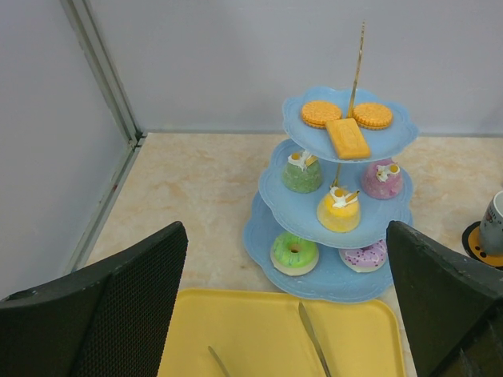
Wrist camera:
How long is a straight line from the fingertips to the yellow tray @ column 246, row 322? In centimetres, please. Answer in JSON.
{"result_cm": 34.4}
Should the jaws be shifted right to match up with the green donut @ column 293, row 249? Answer in JSON.
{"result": true}
If we only count the gripper's forward direction, how far is the green donut @ column 293, row 249 from the fingertips? In centimetres, please. Answer in JSON.
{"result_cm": 17.0}
